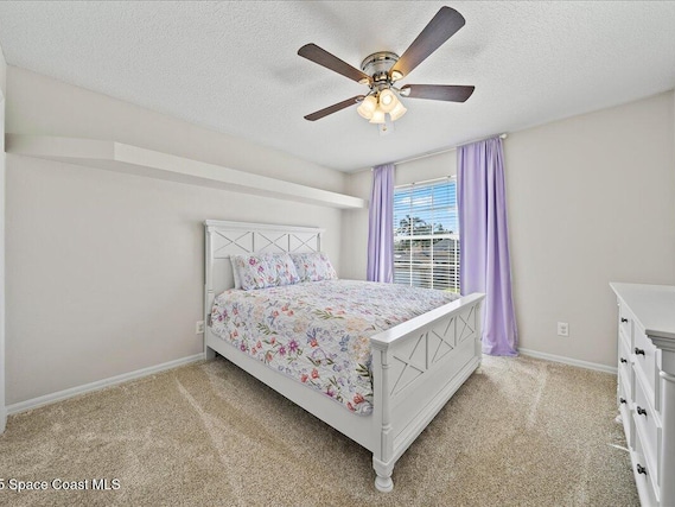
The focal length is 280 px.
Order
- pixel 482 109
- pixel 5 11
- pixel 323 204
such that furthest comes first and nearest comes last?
1. pixel 323 204
2. pixel 482 109
3. pixel 5 11

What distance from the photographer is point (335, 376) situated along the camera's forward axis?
1.58m

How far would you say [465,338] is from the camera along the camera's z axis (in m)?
2.37

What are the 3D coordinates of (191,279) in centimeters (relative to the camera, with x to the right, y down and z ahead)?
(-148, 27, 287)

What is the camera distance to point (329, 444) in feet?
5.43

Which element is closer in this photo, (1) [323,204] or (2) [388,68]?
(2) [388,68]

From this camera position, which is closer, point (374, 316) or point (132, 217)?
point (374, 316)

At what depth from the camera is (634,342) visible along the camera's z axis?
4.48 ft

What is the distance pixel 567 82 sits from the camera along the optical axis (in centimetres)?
211

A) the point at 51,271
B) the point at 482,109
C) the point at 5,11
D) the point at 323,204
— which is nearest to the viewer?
the point at 5,11

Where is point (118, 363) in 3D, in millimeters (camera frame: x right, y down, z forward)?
(-1869, 941, 2413)

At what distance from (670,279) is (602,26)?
6.84 feet

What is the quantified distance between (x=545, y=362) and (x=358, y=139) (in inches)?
120

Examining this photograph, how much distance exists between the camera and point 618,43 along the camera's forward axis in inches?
67.1

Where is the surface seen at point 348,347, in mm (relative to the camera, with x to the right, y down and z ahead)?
(61, 518, 1552)

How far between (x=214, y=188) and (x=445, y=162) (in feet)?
9.10

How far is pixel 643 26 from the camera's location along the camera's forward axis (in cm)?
158

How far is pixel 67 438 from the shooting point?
1708 mm

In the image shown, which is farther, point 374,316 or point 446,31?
point 374,316

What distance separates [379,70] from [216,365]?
2863 millimetres

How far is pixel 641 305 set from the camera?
1196 mm

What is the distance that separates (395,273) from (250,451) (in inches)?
116

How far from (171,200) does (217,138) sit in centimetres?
86
